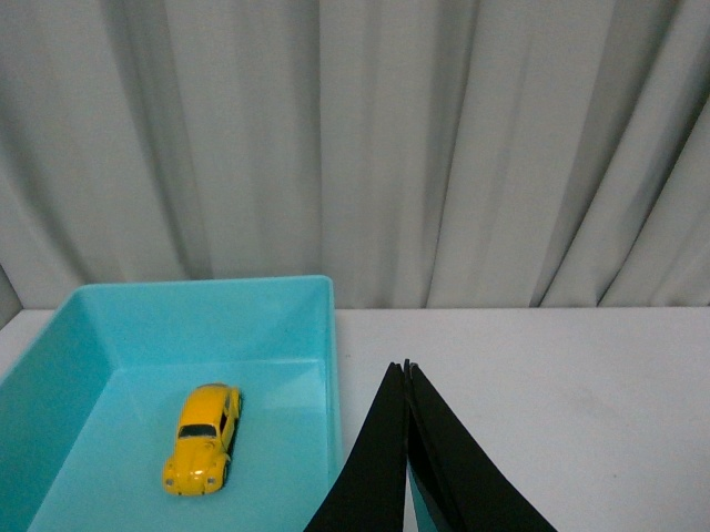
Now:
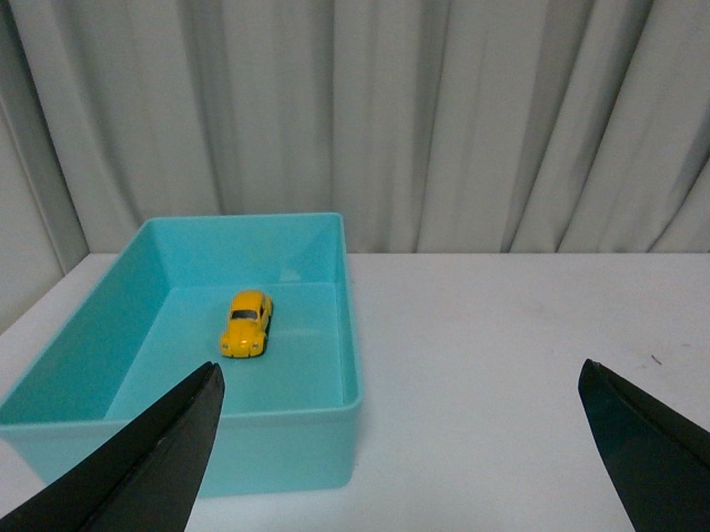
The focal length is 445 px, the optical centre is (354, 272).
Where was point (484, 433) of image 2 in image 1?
hidden
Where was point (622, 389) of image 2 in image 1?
on the gripper
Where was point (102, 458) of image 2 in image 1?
on the gripper
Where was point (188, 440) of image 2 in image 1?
on the gripper
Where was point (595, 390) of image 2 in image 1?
on the gripper
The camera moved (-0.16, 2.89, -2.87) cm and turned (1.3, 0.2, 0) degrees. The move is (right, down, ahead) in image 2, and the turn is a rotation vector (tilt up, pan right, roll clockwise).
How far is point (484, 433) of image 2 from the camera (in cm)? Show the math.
Same point in image 1: hidden, so can't triangulate
Depth ≈ 39.8 cm
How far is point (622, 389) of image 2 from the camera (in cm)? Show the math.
Same point in image 1: it moves with the camera, so can't triangulate
Depth ≈ 8.7 cm
